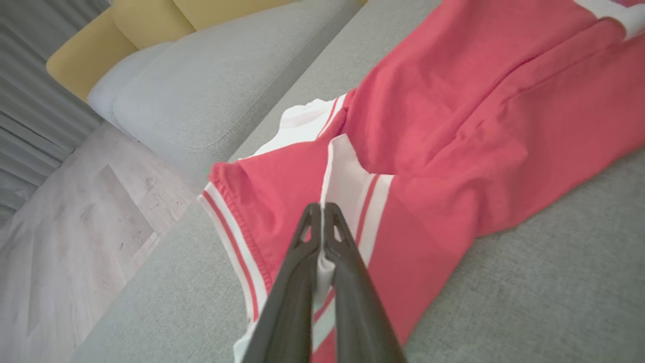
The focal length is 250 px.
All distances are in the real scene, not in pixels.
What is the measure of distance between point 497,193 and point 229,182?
157mm

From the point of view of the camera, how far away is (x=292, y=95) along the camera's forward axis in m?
0.35

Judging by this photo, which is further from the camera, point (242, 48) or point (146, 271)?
point (242, 48)

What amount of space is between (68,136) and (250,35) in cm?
314.5

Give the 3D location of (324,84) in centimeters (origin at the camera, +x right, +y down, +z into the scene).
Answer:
(0.2, -13.3, 30.4)

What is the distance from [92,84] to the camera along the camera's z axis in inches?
75.31

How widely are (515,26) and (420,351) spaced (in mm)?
273

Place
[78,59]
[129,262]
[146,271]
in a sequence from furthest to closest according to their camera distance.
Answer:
[78,59] → [129,262] → [146,271]

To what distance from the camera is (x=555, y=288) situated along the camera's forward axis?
0.379 feet

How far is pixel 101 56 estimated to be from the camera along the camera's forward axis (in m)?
1.87

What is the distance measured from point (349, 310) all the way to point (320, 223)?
0.04 metres

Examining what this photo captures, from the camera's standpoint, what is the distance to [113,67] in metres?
1.75

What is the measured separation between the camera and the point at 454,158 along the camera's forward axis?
0.457 feet

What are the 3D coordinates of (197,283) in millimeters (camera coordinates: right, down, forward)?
(-112, 82, 216)

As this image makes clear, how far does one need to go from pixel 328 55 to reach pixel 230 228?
31.3 centimetres

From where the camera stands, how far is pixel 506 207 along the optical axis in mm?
128

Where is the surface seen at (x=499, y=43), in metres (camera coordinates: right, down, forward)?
(0.154, -0.130, 0.206)

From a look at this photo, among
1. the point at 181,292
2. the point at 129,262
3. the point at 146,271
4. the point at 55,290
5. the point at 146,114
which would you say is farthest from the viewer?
the point at 55,290

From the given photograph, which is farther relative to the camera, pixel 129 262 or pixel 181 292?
pixel 129 262

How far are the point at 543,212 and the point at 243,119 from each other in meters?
0.45

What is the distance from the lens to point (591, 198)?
12.8 centimetres

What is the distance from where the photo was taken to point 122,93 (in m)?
1.02

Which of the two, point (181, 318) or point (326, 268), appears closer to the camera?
point (326, 268)
